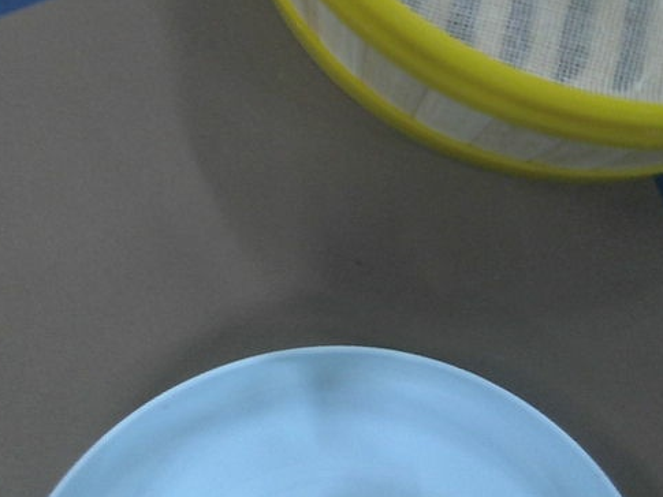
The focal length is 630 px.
Please tell me the depth of the point at (466, 210) as seen from the camera. I need it in mm. Digits only. 194
Give me the depth of the point at (353, 93). I need it in mm. Digits only. 189
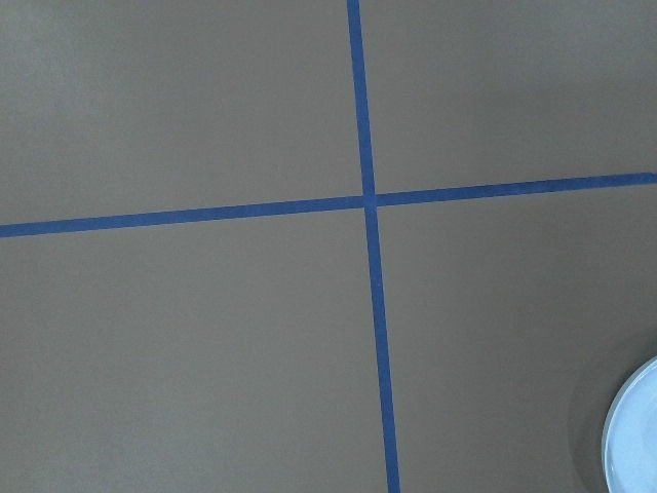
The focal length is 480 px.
Please tell me the depth of the point at (30, 202) as seen from the camera. I need it in mm. Digits only. 380
Give me the depth of the point at (270, 233). I need it in mm. Digits only. 383
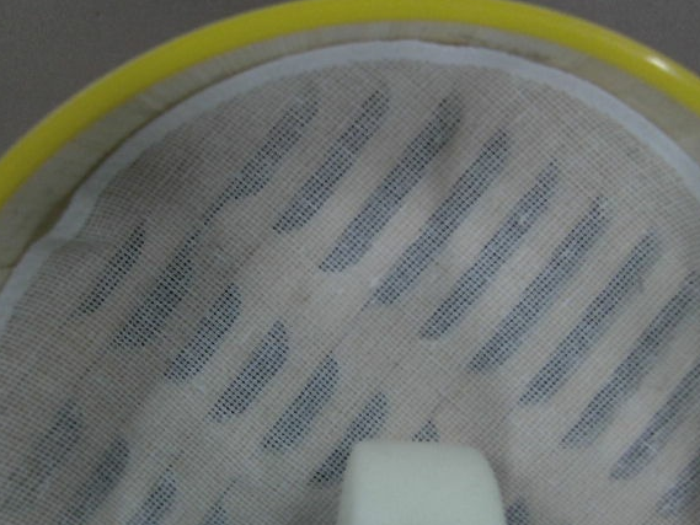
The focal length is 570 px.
Please tell me the depth of the point at (630, 134) as seen from the camera. I need it in mm. Digits only. 128
Give me the depth of the point at (122, 225). I need it in mm. Digits only. 139
